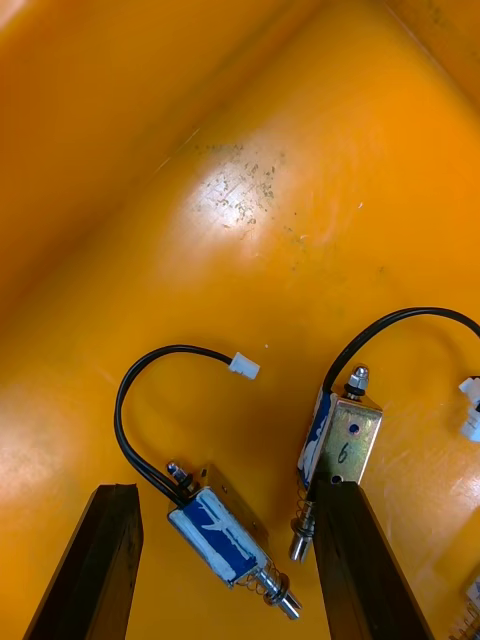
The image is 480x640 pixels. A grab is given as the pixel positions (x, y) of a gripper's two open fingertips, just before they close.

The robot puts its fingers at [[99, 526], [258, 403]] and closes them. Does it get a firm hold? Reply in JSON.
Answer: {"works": true}

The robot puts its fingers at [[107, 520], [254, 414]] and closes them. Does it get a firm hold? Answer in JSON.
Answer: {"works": true}

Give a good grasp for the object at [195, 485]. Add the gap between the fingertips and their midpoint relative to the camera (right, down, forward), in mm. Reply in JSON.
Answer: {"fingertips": [[151, 530], [259, 461]], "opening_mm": 40, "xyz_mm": [-8, 57, 119]}

